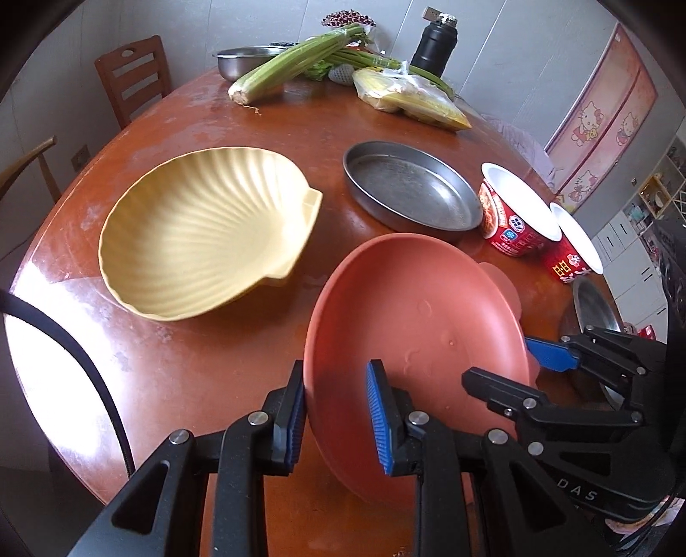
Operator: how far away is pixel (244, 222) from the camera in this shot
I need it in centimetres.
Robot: 16.8 cm
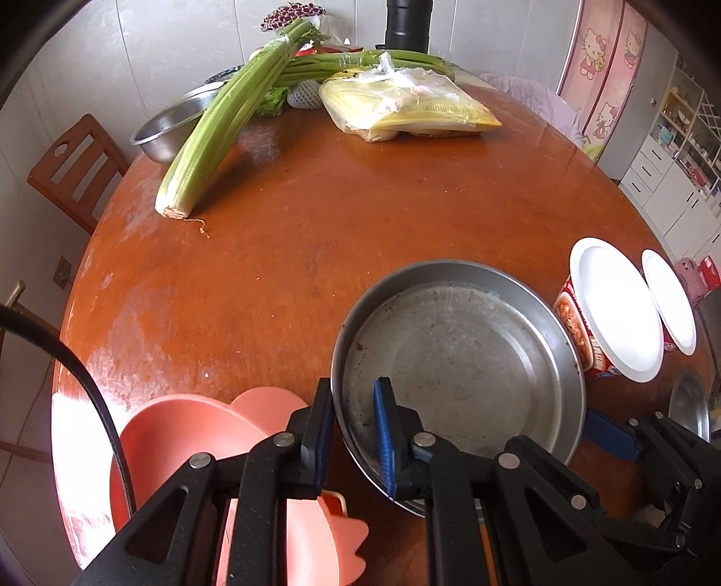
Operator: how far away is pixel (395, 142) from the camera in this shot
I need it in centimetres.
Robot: 27.6 cm
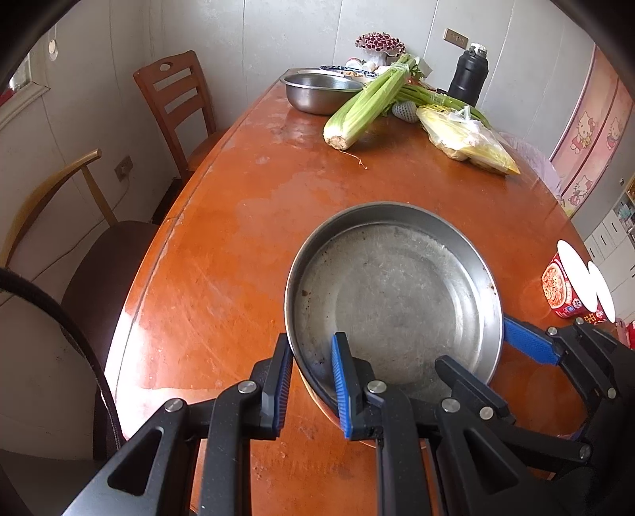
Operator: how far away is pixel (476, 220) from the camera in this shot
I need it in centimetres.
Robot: 26.1 cm
